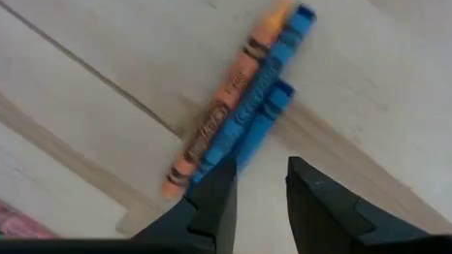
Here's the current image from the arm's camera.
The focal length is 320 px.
If this photo were flipped top-to-bottom, would the pink-red crayon at (14, 224) appear to the left or right of the blue crayon at (301, 20)?
left
Turn this picture upside down. Is the blue crayon at (301, 20) then on the right or left of the pink-red crayon at (14, 224)?
left
